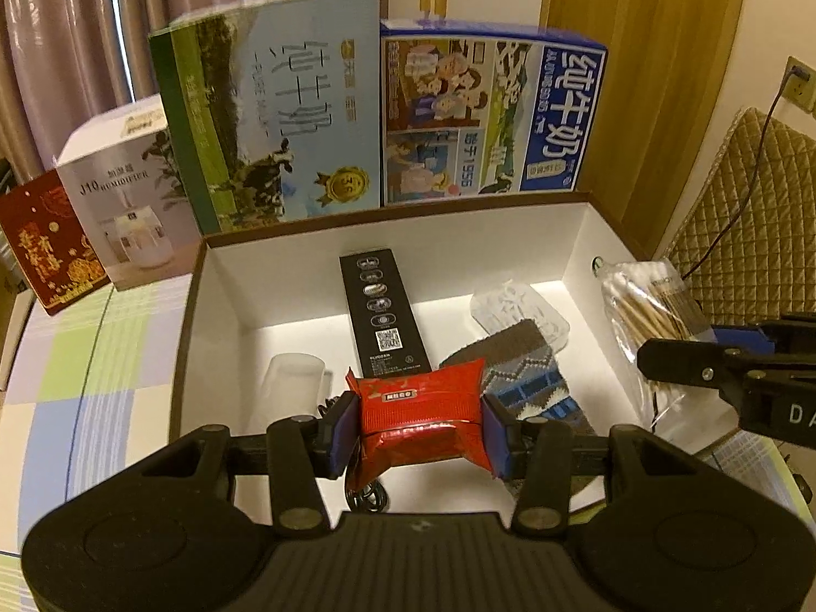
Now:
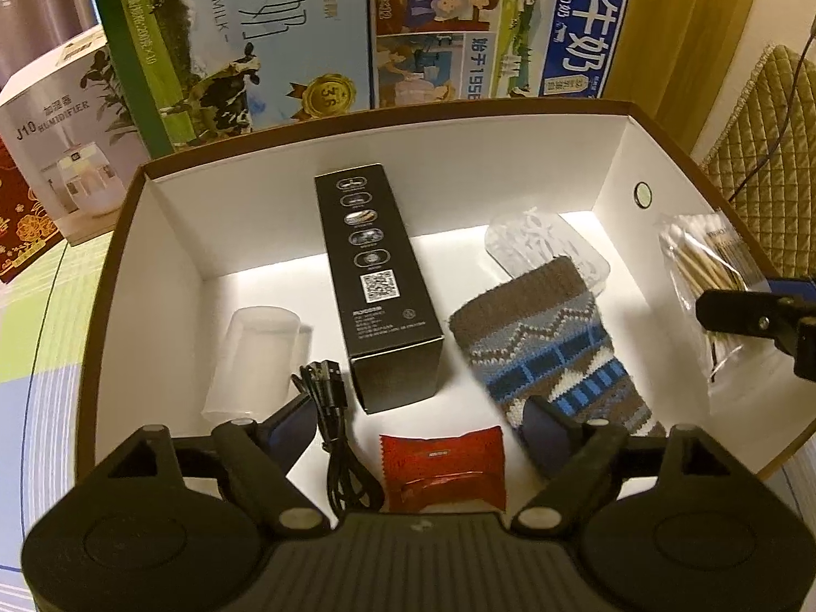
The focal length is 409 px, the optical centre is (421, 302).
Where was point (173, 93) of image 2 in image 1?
[221, 174]
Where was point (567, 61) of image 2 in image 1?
[546, 148]
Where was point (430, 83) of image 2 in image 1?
[430, 171]
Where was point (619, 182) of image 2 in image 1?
[581, 257]
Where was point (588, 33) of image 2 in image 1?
[564, 123]
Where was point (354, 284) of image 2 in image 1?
[370, 337]
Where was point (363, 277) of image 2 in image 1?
[377, 333]
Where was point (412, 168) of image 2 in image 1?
[414, 251]
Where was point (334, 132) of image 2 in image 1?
[356, 223]
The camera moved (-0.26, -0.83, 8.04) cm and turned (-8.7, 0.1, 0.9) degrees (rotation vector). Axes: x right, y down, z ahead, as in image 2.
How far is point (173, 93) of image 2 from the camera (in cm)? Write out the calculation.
Same point in image 1: (221, 174)
Lens distortion: too large to triangulate
Depth by eye ≈ 24.8 cm
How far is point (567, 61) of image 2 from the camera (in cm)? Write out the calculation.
Same point in image 1: (546, 148)
Lens distortion: too large to triangulate
Depth by eye ≈ 37.1 cm
